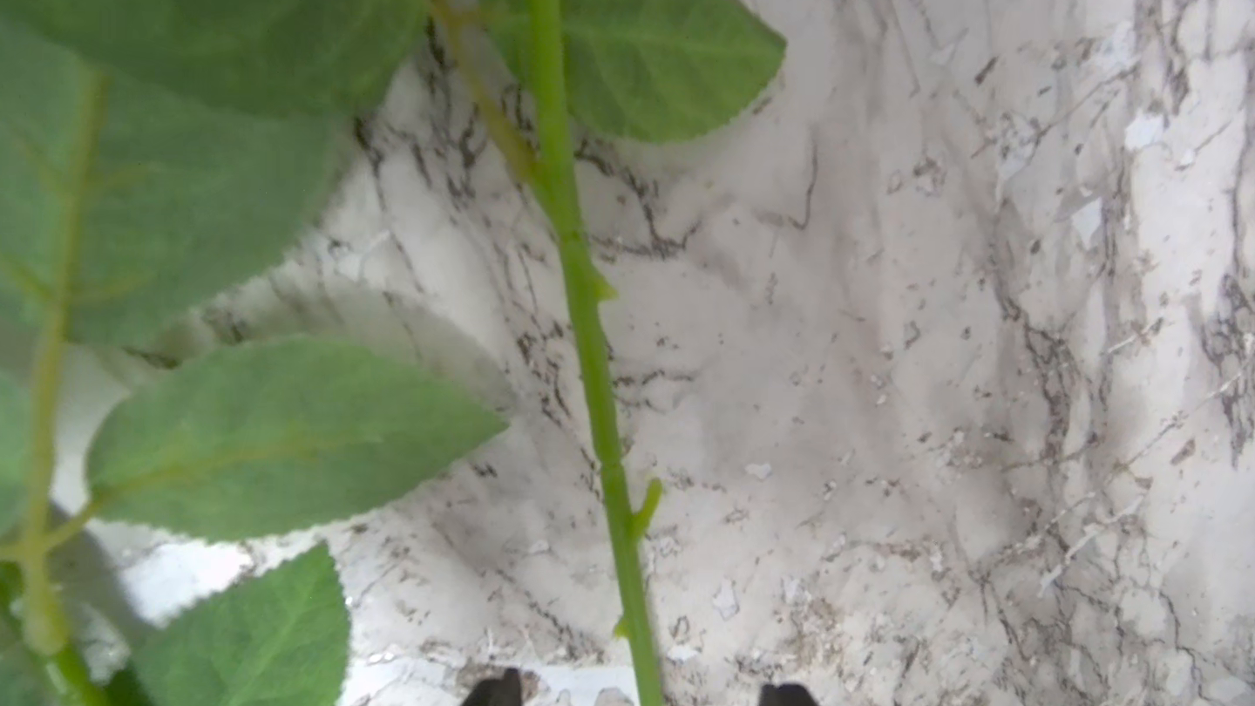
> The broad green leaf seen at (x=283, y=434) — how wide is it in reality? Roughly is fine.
Approximately 1 in.
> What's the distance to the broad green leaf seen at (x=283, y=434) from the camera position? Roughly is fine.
The broad green leaf seen at (x=283, y=434) sits about 3 in away.
